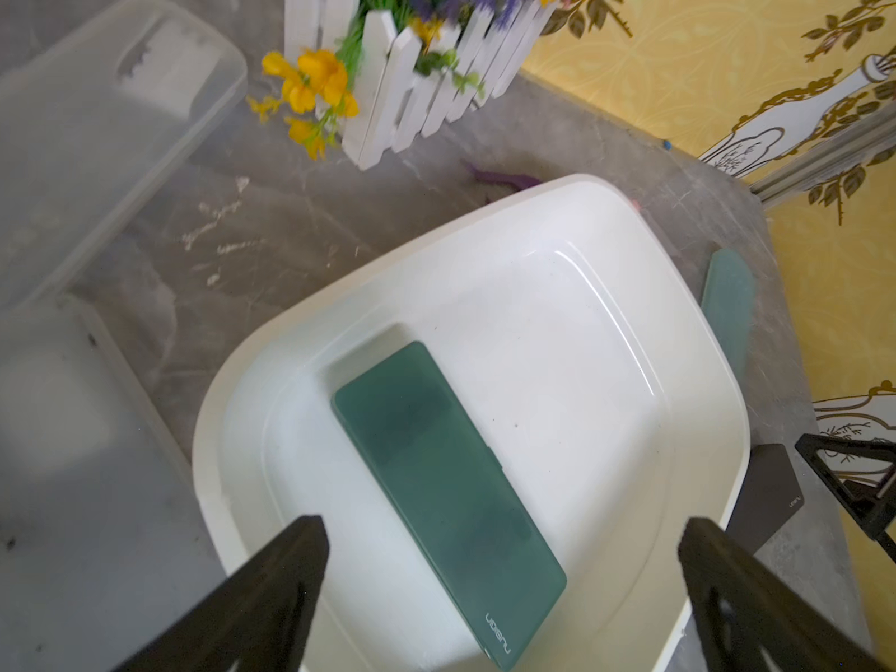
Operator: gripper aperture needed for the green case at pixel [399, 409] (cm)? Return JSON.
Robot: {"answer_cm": 7.1}
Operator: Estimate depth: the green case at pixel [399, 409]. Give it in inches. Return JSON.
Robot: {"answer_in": 9.7}
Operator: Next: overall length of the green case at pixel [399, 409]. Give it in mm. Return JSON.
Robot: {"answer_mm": 196}
